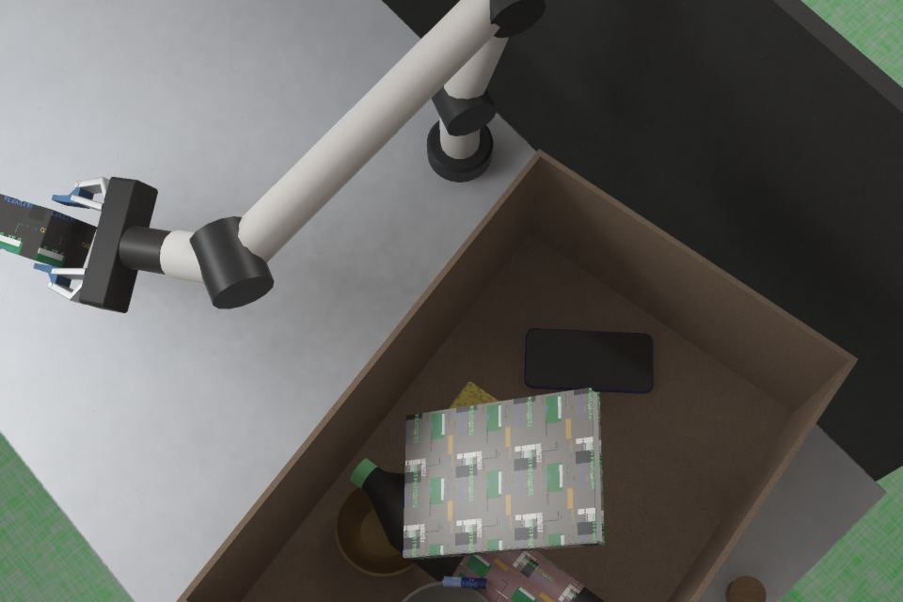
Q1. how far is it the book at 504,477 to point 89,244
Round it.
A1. 0.5 m

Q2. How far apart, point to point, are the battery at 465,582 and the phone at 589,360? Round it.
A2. 0.3 m

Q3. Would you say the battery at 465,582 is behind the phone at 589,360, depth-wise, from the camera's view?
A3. no

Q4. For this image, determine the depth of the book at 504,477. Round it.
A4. 1.2 m

